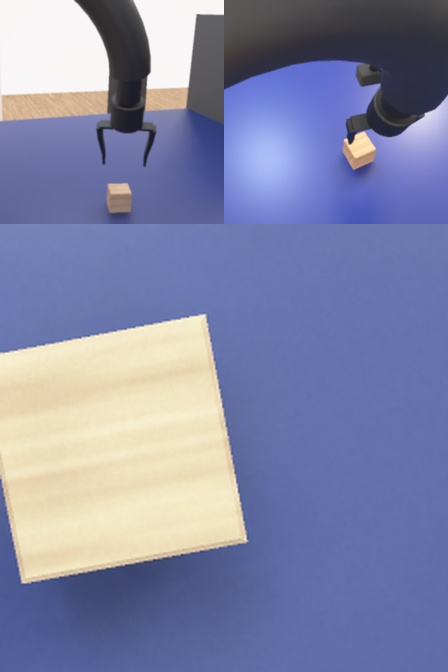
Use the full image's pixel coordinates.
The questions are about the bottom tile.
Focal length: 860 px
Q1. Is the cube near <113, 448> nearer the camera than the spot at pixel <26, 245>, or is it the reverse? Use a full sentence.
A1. Comparing the cube near <113, 448> with the spot at pixel <26, 245>, the nearer to the camera is the cube near <113, 448>.

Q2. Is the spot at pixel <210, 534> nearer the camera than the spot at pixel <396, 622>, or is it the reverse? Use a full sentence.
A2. Comparing the spot at pixel <210, 534> with the spot at pixel <396, 622>, the nearer to the camera is the spot at pixel <210, 534>.

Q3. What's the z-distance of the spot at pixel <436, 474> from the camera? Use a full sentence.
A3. Measured from the camera, the spot at pixel <436, 474> is 22.9 centimeters away.

